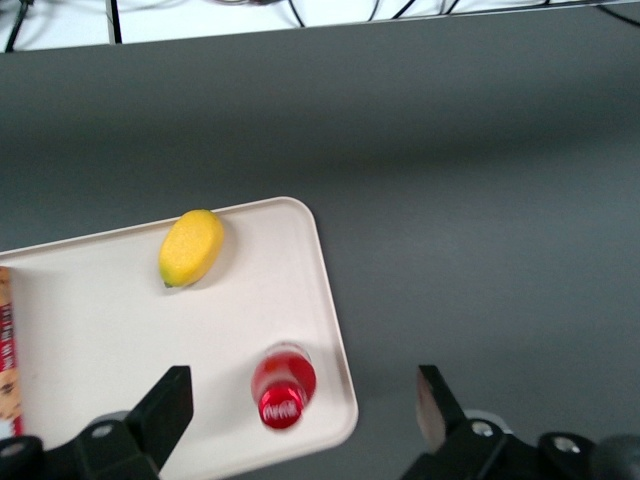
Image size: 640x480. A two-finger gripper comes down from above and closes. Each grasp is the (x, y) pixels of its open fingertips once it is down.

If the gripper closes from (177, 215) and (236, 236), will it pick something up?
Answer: Yes

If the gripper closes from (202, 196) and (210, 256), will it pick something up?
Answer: No

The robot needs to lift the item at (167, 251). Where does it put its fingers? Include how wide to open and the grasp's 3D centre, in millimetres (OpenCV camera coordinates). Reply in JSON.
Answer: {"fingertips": [[158, 232], [231, 268]], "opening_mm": 85, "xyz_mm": [-136, 10, 404]}

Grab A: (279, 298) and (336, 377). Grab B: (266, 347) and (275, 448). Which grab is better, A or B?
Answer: B

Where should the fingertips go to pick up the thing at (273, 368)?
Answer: [[243, 363], [324, 418]]

